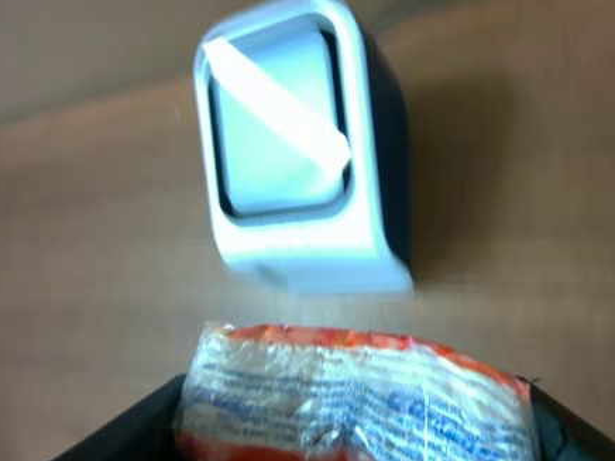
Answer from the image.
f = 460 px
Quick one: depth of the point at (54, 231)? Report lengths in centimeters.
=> Depth: 42.2 cm.
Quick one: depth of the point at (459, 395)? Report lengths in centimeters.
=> Depth: 7.5 cm.
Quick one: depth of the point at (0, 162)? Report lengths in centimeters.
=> Depth: 51.3 cm.
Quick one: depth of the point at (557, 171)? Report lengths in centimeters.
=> Depth: 20.9 cm.
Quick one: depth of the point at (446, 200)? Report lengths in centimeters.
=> Depth: 23.5 cm.
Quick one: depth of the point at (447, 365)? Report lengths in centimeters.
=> Depth: 8.0 cm.
